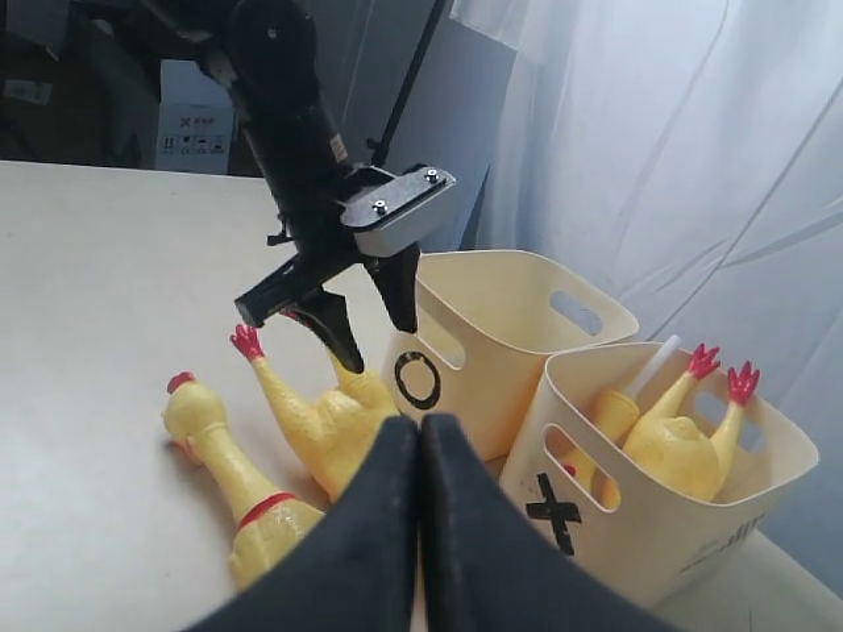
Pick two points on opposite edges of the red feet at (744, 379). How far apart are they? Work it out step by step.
True span ≈ 4.2 cm
Opposite edges: (744, 365), (744, 406)
Span in pixels = 406 - 365 = 41 px
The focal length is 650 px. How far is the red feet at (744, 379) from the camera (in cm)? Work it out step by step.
Depth = focal length × true span / span in pixels = 650 × 4.2 / 41 = 66.6 cm
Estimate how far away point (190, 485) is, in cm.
49.8
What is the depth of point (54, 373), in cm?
55.5
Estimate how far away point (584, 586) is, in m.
0.067
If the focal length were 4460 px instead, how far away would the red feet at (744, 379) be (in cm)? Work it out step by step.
Depth = focal length × true span / span in pixels = 4460 × 4.2 / 41 = 456.9 cm
